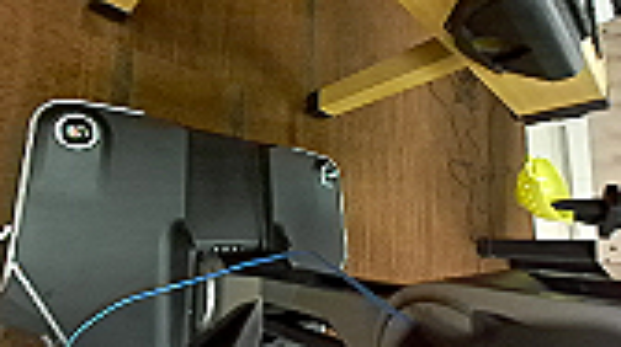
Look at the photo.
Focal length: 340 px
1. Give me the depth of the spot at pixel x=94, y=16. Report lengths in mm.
787 millimeters
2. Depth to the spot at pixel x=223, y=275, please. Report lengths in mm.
484 millimeters
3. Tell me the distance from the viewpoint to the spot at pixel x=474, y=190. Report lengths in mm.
2086 millimeters
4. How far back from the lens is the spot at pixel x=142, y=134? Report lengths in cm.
57.1 centimeters
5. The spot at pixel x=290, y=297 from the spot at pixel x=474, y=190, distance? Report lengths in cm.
198.4 centimeters
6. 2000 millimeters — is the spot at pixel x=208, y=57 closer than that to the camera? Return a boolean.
true
